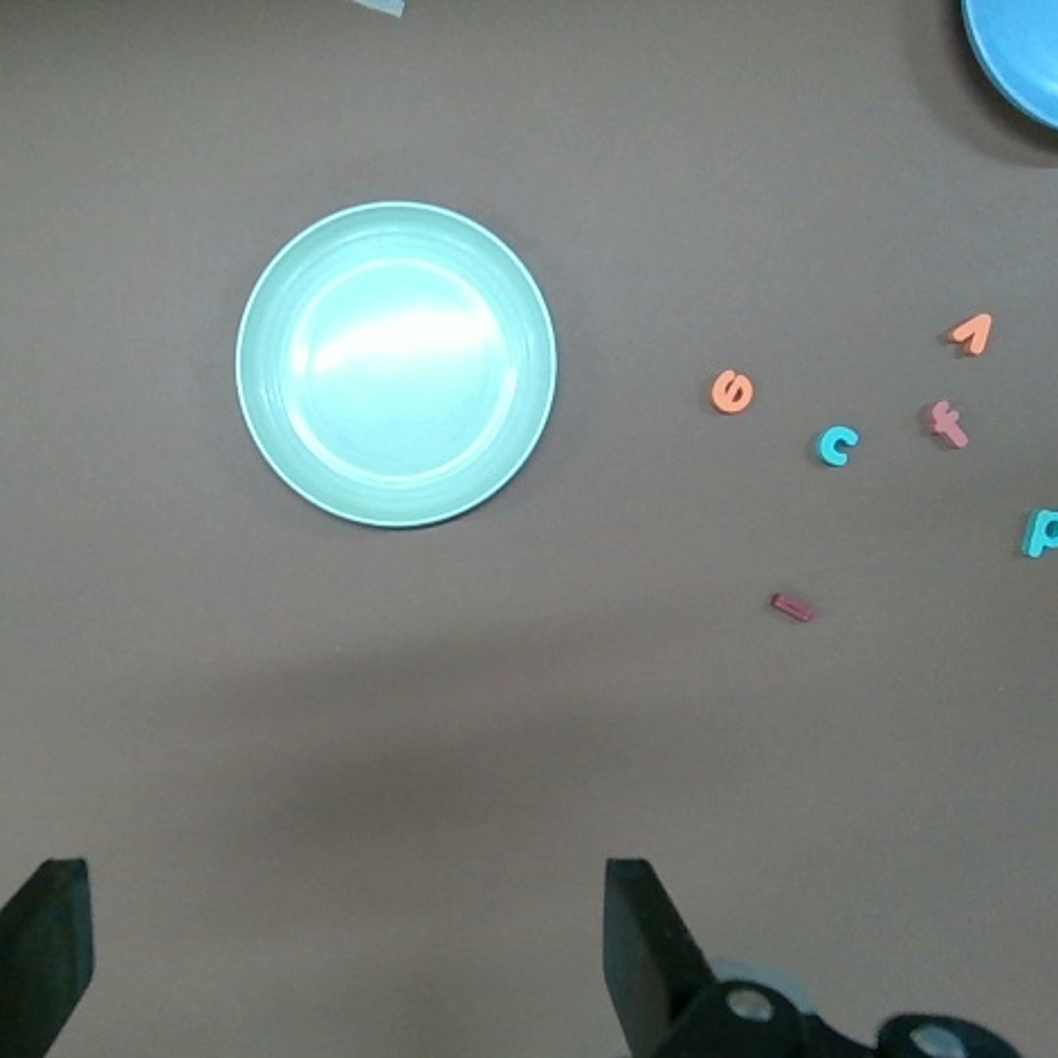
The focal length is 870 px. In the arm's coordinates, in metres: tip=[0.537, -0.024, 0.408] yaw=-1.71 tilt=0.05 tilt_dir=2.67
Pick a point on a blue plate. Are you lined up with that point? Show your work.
Blue plate: pixel (394, 335)
Spot straight below the gripper: (400, 556)
Gap right in the image ≈ -0.001 m
Gap up in the image ≈ 0.141 m
Image right, in the arm's axes = (cos(yaw), sin(yaw)) = (cos(-1.71), sin(-1.71)) = (-0.139, -0.990)
Image up, in the arm's axes = (-sin(yaw), cos(yaw)) = (0.990, -0.139)
Move = gap right × image right + gap up × image up = -0.001 × (-0.139, -0.990) + 0.141 × (0.990, -0.139) = (0.140, -0.019) m
New position = tip + move = (0.537, -0.024) + (0.140, -0.019) = (0.677, -0.043) m
Distance to move = √(0.140² + (-0.019)²) = 0.141 m
Lined up (within 0.02 m)? 0.141 ≥ 0.02, so no
